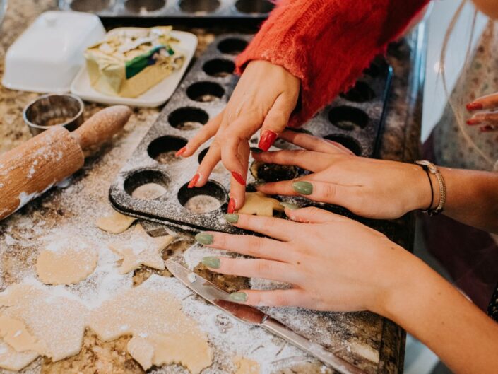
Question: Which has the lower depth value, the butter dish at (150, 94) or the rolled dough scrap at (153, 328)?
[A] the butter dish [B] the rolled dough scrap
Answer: [B]

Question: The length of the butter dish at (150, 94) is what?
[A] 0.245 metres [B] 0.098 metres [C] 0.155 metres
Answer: [C]

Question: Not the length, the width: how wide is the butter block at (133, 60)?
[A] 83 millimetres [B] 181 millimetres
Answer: [A]

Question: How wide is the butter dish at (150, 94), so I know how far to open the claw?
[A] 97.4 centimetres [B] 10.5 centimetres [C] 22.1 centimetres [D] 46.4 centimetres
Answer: [B]

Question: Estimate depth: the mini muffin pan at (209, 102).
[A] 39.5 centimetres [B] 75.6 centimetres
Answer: [B]

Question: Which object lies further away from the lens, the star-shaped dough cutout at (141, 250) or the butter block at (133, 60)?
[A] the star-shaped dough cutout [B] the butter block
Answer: [B]

